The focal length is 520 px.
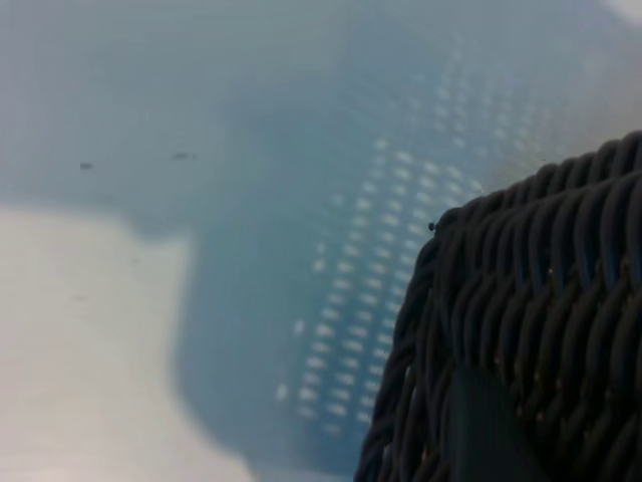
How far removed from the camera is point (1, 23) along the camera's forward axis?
0.479ft
